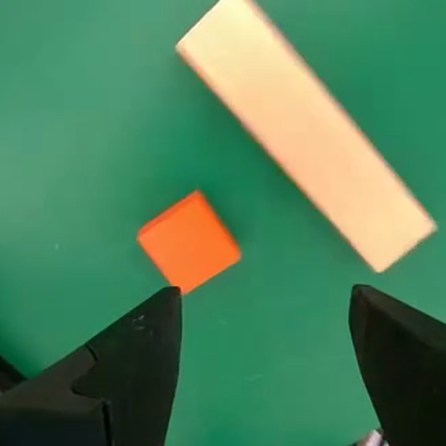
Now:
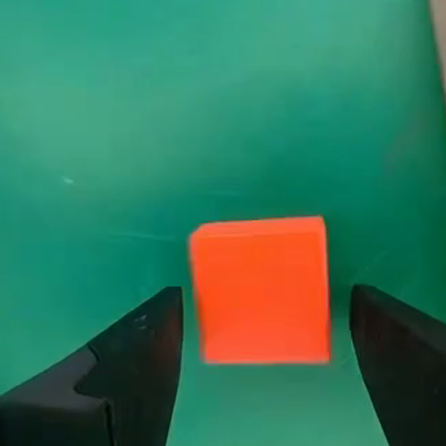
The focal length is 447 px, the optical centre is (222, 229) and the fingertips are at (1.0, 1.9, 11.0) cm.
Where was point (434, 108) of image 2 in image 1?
[220, 103]
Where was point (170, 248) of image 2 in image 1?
[132, 250]
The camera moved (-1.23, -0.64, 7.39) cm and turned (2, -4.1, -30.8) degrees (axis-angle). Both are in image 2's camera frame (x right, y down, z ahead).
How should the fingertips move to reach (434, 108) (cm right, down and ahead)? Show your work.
Same point in image 1: (220, 103)
Lens distortion: small
Without the rotation = (220, 103) rotated by (-2, 4.1, 30.8) degrees = (311, 143)
Parallax in x = 311 − 434 = -123 px
Pixels from centre = 311 − 222 = 89 px
Depth = (focal length × move right − pixels from centre × move ahead) ÷ parallax = (447 × (-1.23) − 89 × 7.39) ÷ (-123) = (-549.81 − 657.71) ÷ (-123) = -1207.52 ÷ (-123) = 9.8 cm
Right of the camera = (x − centre x) × depth ÷ focal length = (434 − 222) × 9.8 ÷ 447 = 4.6 cm
Down from the camera = (y − centre y) × depth ÷ focal length = (108 − 229) × 9.8 ÷ 447 = -2.7 cm
Offset = (right, down, depth) − fingertips = (4.6, -2.7, 9.8) − (1.0, 1.9, 11.0) = (3.6, -4.6, -1.2) cm
Is that point where the fingertips would close? no
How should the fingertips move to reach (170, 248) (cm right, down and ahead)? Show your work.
Same point in image 1: (132, 250)
Lens distortion: small
Without the rotation = (132, 250) rotated by (-2, 4.1, 30.8) degrees = (161, 224)
Parallax in y = 224 − 248 = -24 px
Pixels from centre = 224 − 229 = -5 px
Depth = (focal length × move down − pixels from centre × move ahead) ÷ parallax = (447 × (-0.64) − (-5) × 7.39) ÷ (-24) = (-286.08 − (-36.95)) ÷ (-24) = -249.13 ÷ (-24) = 10.4 cm
Right of the camera = (x − centre x) × depth ÷ focal length = (170 − 222) × 10.4 ÷ 447 = -1.2 cm
Down from the camera = (y − centre y) × depth ÷ focal length = (248 − 229) × 10.4 ÷ 447 = 0.4 cm
Offset = (right, down, depth) − fingertips = (-1.2, 0.4, 10.4) − (1.0, 1.9, 11.0) = (-2.2, -1.5, -0.6) cm
Is that point where the fingertips would close? maybe
